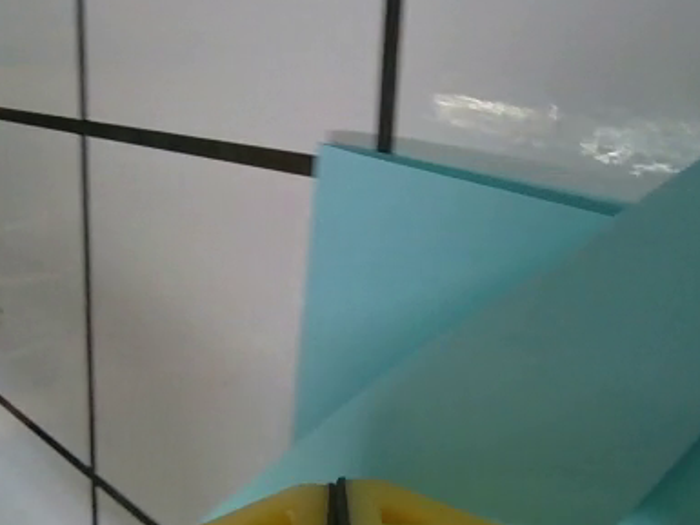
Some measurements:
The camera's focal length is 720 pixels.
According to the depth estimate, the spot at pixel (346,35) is 118 mm from the camera.
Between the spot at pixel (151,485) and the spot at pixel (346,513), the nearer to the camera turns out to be the spot at pixel (346,513).
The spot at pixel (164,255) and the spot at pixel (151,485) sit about 63 mm from each other.
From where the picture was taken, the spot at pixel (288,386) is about 141 mm away.
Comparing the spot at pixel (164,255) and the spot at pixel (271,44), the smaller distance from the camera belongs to the spot at pixel (271,44).
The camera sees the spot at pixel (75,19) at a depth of 176 mm.
